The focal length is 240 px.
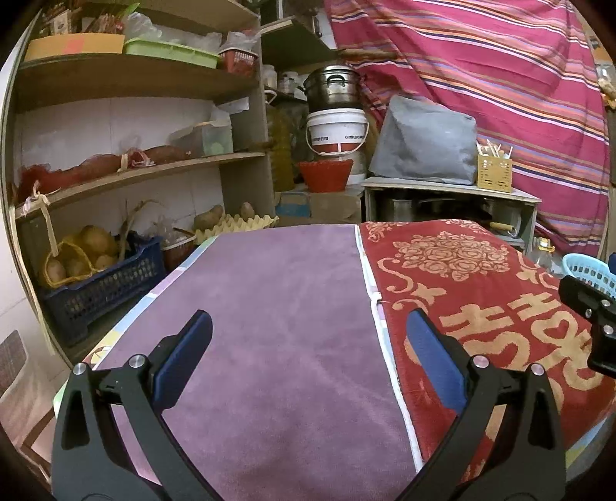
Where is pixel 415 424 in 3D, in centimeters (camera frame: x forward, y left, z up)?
(12.6, -8.0, -13.3)

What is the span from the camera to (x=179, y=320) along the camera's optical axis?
274mm

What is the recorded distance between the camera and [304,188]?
1.043 metres

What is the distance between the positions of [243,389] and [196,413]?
50mm

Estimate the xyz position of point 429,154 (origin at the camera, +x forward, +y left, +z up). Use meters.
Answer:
(0.822, -0.491, 0.368)

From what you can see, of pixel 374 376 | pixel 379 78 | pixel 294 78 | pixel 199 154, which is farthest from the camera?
pixel 294 78

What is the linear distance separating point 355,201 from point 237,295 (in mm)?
588

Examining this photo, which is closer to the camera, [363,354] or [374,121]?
[363,354]

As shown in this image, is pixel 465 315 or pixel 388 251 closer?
pixel 465 315

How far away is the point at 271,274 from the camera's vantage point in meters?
0.380

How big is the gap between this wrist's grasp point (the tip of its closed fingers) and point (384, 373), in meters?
0.116

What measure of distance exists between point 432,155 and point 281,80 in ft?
2.907

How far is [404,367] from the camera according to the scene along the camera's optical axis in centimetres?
18.4

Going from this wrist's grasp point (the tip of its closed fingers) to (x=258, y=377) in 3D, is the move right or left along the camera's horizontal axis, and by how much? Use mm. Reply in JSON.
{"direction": "left", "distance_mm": 45}

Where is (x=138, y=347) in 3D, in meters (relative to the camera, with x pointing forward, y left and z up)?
(0.218, 0.208, -0.125)

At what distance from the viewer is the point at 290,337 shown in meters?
0.242

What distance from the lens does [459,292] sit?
274 mm

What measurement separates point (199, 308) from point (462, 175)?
3.199ft

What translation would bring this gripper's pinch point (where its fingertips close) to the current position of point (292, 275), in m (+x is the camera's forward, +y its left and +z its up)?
(0.244, 0.024, -0.013)

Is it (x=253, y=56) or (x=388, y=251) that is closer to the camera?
(x=388, y=251)

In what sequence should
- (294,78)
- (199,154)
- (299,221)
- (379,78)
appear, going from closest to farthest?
1. (199,154)
2. (299,221)
3. (379,78)
4. (294,78)

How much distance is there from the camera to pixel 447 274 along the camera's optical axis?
32.3 centimetres

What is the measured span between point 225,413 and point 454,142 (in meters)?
1.031

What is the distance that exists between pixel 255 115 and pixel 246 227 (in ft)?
1.451

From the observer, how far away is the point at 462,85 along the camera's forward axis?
79.4 cm

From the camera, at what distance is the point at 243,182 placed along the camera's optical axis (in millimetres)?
946

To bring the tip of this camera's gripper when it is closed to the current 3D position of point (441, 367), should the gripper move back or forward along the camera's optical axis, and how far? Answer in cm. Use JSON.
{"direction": "back", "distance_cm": 5.8}
